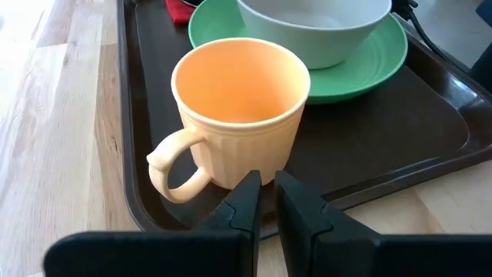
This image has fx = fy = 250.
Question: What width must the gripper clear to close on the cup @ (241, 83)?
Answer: 77 mm

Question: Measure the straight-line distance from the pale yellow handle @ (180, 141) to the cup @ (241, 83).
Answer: 85 mm

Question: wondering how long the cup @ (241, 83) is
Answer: 109 mm

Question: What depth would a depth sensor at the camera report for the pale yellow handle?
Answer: 141 mm

